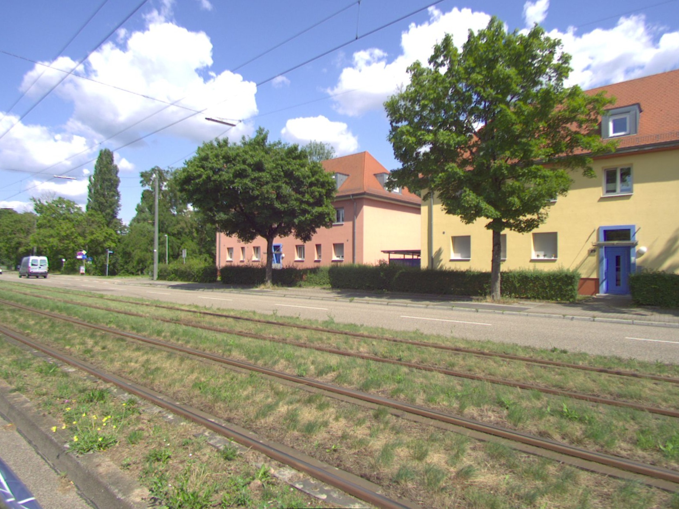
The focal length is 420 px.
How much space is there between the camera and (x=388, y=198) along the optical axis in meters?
34.4

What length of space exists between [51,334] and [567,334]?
430 inches

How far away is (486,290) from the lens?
20.0 metres

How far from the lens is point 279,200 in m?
27.4

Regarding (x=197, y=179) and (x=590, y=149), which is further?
(x=197, y=179)

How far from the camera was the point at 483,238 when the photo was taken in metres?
24.0

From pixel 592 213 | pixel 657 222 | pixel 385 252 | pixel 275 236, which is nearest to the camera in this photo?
pixel 657 222

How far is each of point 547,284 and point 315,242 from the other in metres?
20.9

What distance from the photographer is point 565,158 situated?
1874 centimetres

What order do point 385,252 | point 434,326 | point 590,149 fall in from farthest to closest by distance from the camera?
1. point 385,252
2. point 590,149
3. point 434,326

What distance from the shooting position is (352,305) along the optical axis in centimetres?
1816

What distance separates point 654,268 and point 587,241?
4.81m

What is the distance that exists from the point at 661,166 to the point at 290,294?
18576 millimetres

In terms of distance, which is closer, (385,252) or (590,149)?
(590,149)

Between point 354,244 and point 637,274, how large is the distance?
18314mm

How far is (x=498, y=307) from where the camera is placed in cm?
1641

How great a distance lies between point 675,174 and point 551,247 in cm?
575

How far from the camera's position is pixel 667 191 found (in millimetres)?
18826

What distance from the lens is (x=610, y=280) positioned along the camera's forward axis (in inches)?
804

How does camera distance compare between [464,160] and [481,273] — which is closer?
[464,160]

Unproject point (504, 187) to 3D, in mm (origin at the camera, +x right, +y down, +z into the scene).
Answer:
(7616, -3027, 19802)

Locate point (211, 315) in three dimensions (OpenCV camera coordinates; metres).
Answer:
(-3.52, 1.63, 11.57)

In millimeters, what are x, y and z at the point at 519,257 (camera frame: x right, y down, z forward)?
(9509, 165, 22716)
